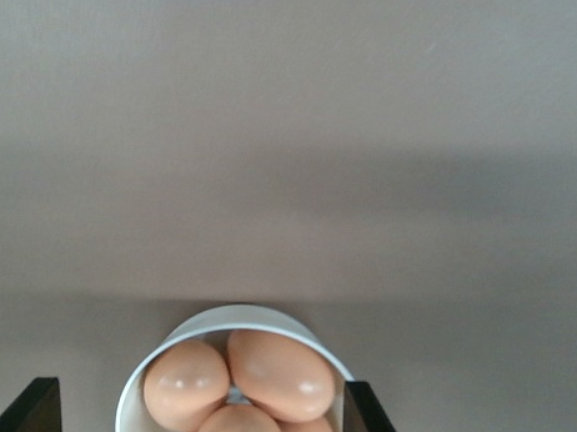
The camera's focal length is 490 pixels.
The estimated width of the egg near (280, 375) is 3.3 centimeters.
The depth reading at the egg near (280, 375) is 20.8 centimeters.
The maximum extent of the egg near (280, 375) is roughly 5.3 centimeters.
